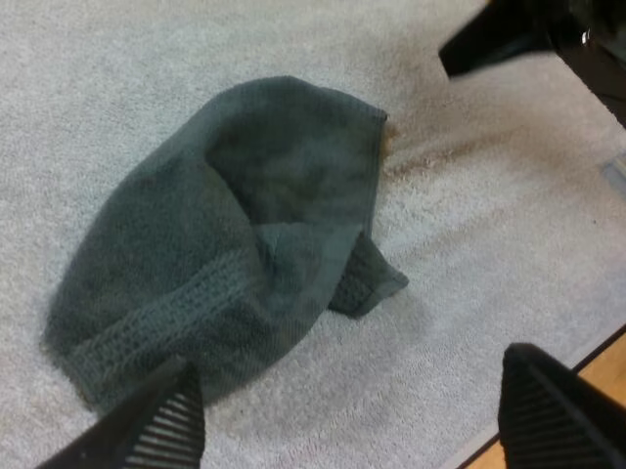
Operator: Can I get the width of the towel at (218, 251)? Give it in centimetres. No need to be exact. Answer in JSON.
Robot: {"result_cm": 17}
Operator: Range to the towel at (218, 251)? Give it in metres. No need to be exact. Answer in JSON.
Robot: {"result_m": 0.40}
